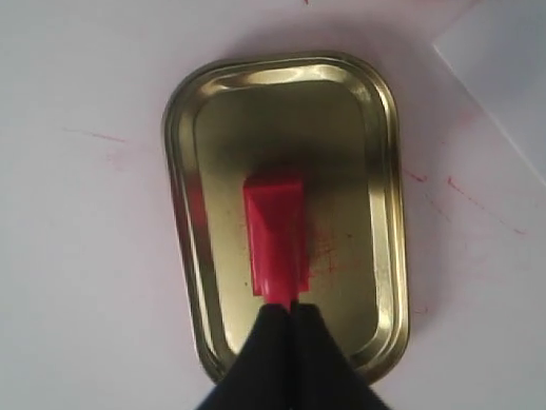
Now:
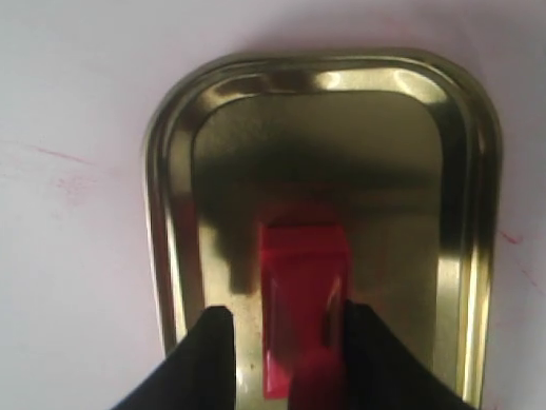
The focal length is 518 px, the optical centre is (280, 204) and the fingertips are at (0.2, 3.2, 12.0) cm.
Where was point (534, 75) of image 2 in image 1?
[417, 63]
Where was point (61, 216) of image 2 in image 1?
[109, 180]
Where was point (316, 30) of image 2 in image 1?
[270, 43]
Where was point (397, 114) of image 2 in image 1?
[329, 96]
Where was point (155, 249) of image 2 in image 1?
[174, 197]
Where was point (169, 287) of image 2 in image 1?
[185, 224]
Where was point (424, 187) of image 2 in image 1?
[352, 144]
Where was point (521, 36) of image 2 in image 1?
[404, 38]
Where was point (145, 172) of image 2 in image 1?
[164, 143]
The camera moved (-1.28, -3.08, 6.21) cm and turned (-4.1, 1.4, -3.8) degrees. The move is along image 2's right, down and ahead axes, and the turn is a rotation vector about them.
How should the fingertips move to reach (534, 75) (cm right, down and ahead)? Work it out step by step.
Same point in image 1: (417, 63)
Lens distortion: small
Without the rotation = (417, 63) rotated by (4.1, -1.4, 3.8) degrees = (417, 33)
Disparity in x = 417 - 534 = -117 px
Pixels from centre = 417 - 280 = 137 px
Depth = (focal length * move right - pixels from centre * move ahead) / disparity = (518 * (-1.28) - 137 * 6.21) / (-117) = (-663.04 - 850.77) / (-117) = -1513.81 / (-117) = 12.9 cm
Right of the camera = (x - centre x) * depth / focal length = (534 - 280) * 12.9 / 518 = 6.3 cm
Down from the camera = (y - centre y) * depth / focal length = (75 - 204) * 12.9 / 518 = -3.2 cm
Offset = (right, down, depth) - fingertips = (6.3, -3.2, 12.9) - (0.2, 3.2, 12.0) = (6.1, -6.4, 0.9) cm
Between the fingers? no
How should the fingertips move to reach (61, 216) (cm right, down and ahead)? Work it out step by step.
Same point in image 1: (109, 180)
Lens distortion: small
Without the rotation = (109, 180) rotated by (4.1, -1.4, 3.8) degrees = (97, 130)
Disparity in y = 130 - 216 = -86 px
Pixels from centre = 130 - 204 = -74 px
Depth = (focal length * move down - pixels from centre * move ahead) / disparity = (518 * (-3.08) - (-74) * 6.21) / (-86) = (-1595.44 - (-459.54)) / (-86) = -1135.9 / (-86) = 13.2 cm
Right of the camera = (x - centre x) * depth / focal length = (61 - 280) * 13.2 / 518 = -5.6 cm
Down from the camera = (y - centre y) * depth / focal length = (216 - 204) * 13.2 / 518 = 0.3 cm
Offset = (right, down, depth) - fingertips = (-5.6, 0.3, 13.2) - (0.2, 3.2, 12.0) = (-5.8, -2.9, 1.2) cm
Between the fingers? no
